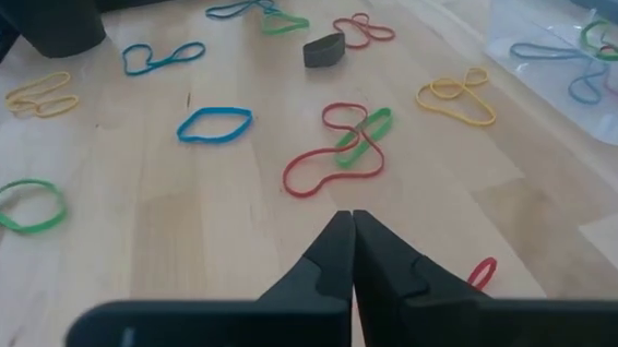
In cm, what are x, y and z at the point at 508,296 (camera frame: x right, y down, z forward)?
(11.4, 7.0, 19.8)

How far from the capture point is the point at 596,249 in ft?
0.696

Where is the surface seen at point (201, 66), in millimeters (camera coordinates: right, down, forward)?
(-124, -124, 412)

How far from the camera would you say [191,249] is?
0.792 ft

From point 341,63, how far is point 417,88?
0.092 meters

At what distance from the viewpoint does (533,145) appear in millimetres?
277

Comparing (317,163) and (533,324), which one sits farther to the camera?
(317,163)

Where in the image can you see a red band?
(479, 271)

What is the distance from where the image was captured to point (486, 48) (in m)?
0.379

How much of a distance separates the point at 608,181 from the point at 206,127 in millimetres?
326

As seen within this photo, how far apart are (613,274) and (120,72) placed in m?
0.489

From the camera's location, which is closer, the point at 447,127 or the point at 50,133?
the point at 447,127

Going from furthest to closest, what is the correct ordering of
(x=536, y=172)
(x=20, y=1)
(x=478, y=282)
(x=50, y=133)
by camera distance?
(x=20, y=1) > (x=50, y=133) > (x=536, y=172) > (x=478, y=282)

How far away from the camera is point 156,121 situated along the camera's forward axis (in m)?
0.345

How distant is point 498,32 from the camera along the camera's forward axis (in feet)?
1.232

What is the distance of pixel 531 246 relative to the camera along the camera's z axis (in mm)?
218

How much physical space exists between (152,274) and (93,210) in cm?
8.6

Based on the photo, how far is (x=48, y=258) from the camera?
24.7 cm
